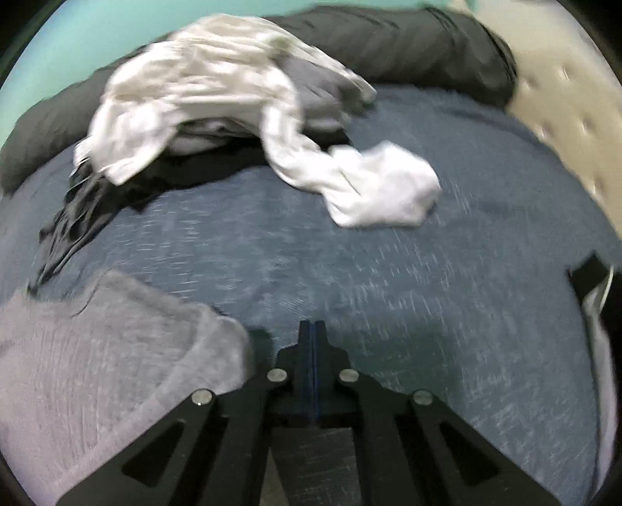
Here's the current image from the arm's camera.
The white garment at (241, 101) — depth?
18.0 cm
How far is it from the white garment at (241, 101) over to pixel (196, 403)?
23.5 cm
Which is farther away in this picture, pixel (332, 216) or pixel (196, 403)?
pixel (332, 216)
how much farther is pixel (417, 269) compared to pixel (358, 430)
10.4 cm
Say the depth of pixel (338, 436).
10.4 cm
